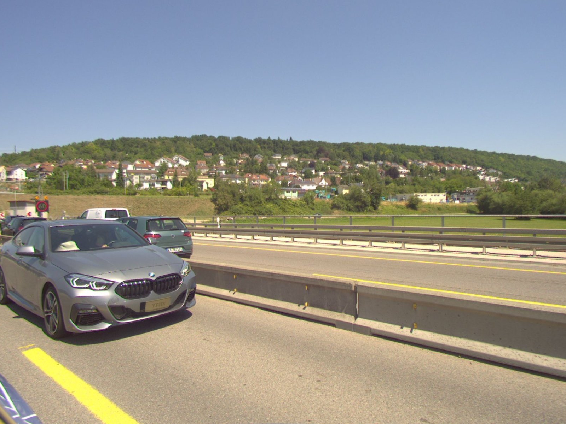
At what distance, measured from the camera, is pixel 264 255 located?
12571 millimetres

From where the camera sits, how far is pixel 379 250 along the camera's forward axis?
519 inches

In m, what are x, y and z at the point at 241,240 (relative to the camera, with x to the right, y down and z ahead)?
(-2.21, 1.48, 18.60)

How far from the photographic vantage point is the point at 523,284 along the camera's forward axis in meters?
7.10

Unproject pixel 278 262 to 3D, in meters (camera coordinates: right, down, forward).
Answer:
(-0.15, 1.49, 10.78)

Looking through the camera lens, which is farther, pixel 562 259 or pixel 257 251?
pixel 257 251

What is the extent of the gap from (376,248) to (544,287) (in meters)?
6.95

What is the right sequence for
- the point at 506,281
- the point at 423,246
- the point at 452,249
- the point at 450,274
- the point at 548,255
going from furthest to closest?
1. the point at 423,246
2. the point at 452,249
3. the point at 548,255
4. the point at 450,274
5. the point at 506,281

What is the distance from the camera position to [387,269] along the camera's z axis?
914 cm

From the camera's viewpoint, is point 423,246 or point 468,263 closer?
point 468,263

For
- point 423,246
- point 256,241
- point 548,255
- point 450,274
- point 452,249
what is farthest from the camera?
point 256,241

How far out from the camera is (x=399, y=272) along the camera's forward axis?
8.73 meters

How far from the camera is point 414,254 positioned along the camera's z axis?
1206cm

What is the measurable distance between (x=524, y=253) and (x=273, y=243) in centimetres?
985

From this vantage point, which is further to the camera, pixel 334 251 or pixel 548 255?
pixel 334 251

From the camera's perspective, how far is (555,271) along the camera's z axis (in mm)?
8699

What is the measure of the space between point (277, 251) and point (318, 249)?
1.69 m

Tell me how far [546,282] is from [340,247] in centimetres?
777

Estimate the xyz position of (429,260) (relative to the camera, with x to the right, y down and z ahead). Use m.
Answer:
(4.43, 1.45, 10.74)

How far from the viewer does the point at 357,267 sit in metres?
9.66

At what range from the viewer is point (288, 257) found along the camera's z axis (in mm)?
12200

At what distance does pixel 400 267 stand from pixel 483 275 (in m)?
2.00

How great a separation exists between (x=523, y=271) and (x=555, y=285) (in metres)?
1.86
